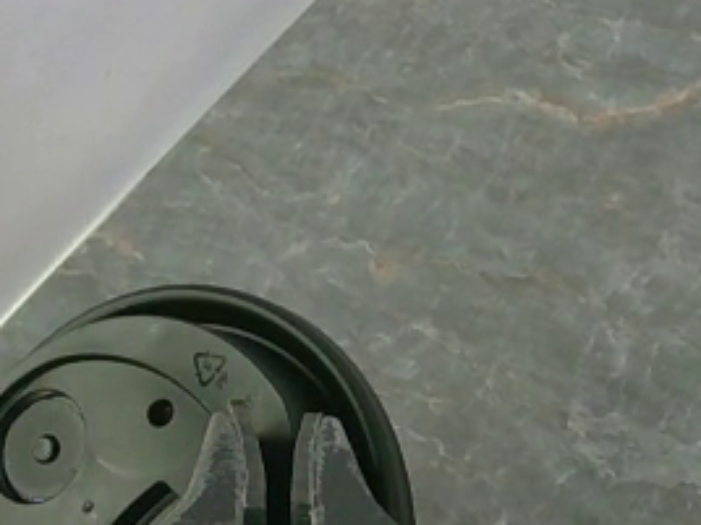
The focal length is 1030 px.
Query: i need the depth for the spot at 398,207
Result: Close to 68.4 cm.
Query: Need depth of the spot at 427,58 from the camera.
Result: It's 74.9 cm away.
Query: what's the real distance the spot at 137,262 to the spot at 398,207
Result: About 22.2 cm.
Query: Estimate depth: the spot at 85,35.
Result: I'd estimate 83.1 cm.
Query: How far back from the lens is the spot at 137,262?
Result: It's about 78.2 cm away.
Query: Say the depth of the spot at 623,304.
Result: Roughly 56.7 cm from the viewpoint.
Query: what depth is the spot at 351,510 at
Result: It's 10.4 cm away.
Query: How far is the spot at 521,69 from me, looking through this camera?
Result: It's 69.9 cm away.
